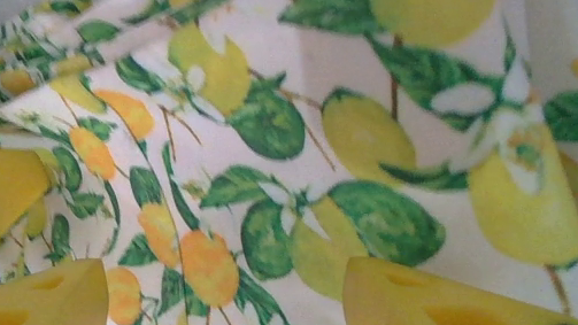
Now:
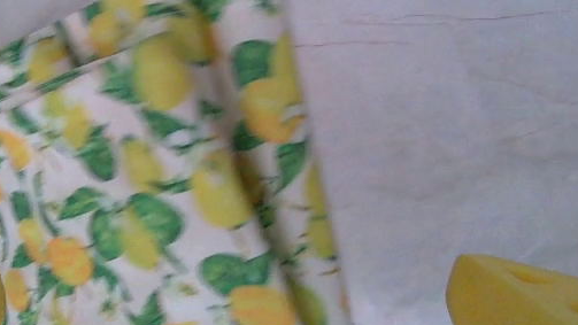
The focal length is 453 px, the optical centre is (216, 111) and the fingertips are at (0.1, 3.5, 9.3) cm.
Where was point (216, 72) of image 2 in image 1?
[539, 8]
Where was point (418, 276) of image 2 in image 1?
out of view
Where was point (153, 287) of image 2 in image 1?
out of view
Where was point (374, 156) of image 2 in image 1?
out of view
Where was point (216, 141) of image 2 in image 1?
[531, 113]
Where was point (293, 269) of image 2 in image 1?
out of view
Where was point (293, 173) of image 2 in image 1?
out of view
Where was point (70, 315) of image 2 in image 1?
out of view
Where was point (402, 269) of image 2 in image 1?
out of view
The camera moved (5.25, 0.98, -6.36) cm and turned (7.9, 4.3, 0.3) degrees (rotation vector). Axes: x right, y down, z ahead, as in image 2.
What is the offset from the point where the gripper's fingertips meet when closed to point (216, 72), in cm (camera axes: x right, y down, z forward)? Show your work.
In image 1: (539, 8)
Lens distortion: small
Without the rotation = (539, 8) rotated by (-7.9, -4.3, -0.3) degrees = (484, 74)
Disparity in x = 484 - 216 = 268 px
Pixels from centre = 484 - 216 = 268 px
Depth = (focal length * move right - pixels from centre * move ahead) / disparity = (453 * 5.25 - 268 * (-6.36)) / 268 = (2378.25 - (-1704.48)) / 268 = 4082.73 / 268 = 15.2 cm
Right of the camera = (x - centre x) * depth / focal length = (216 - 216) * 15.2 / 453 = 0.0 cm
Down from the camera = (y - centre y) * depth / focal length = (72 - 111) * 15.2 / 453 = -1.3 cm
From the fingertips = (right, down, depth) - fingertips = (0.0, -1.3, 15.2) - (0.1, 3.5, 9.3) = (-0.1, -4.8, 5.9) cm
Is that point where the fingertips would close? no
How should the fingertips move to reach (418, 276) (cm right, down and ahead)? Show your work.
In image 1: out of view, so can't triangulate
Depth ≈ 14.9 cm
Right of the camera = (x - centre x) * depth / focal length = (418 - 216) * 14.9 / 453 = 6.6 cm
Down from the camera = (y - centre y) * depth / focal length = (276 - 111) * 14.9 / 453 = 5.4 cm
From the fingertips = (right, down, depth) - fingertips = (6.6, 5.4, 14.9) - (0.1, 3.5, 9.3) = (6.5, 1.9, 5.6) cm
Is that point where the fingertips would close? no
